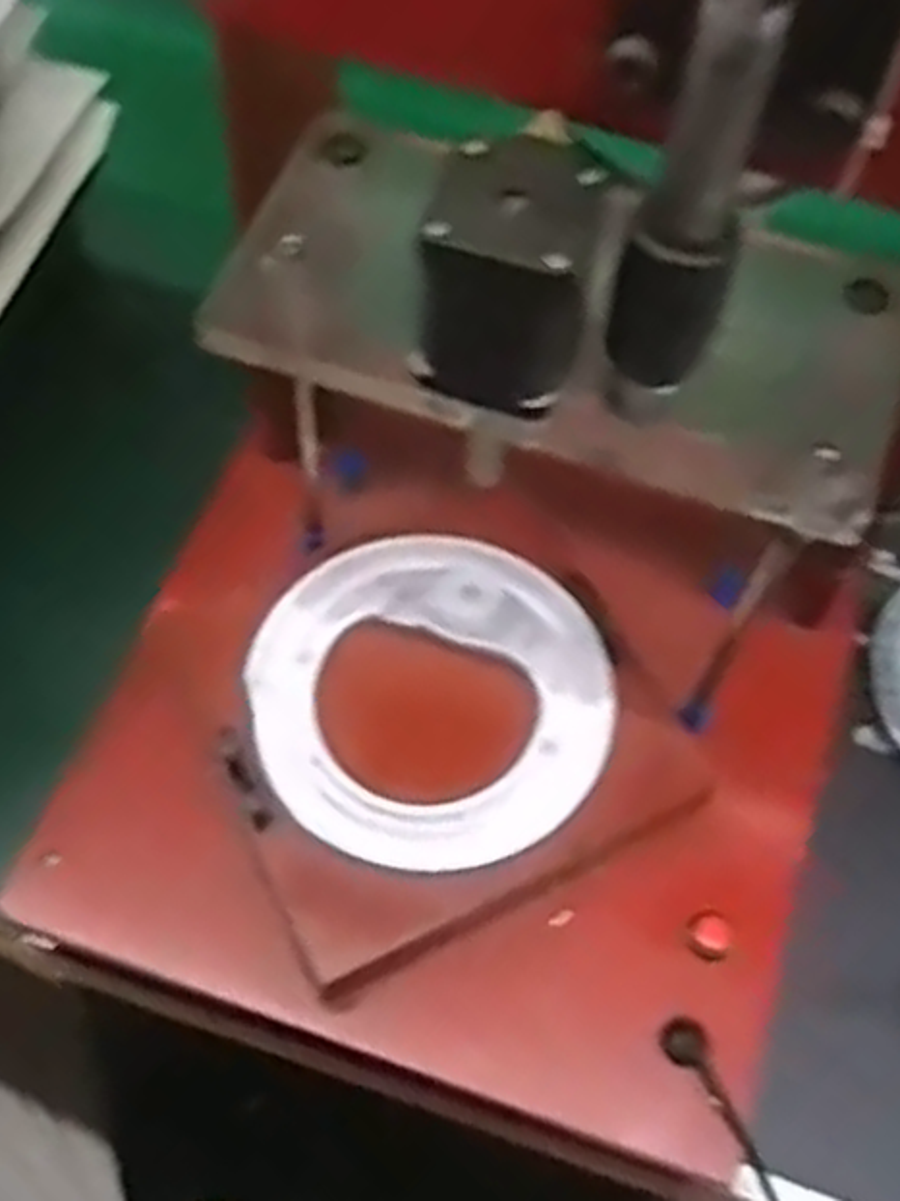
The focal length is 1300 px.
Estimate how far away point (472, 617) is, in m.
0.485
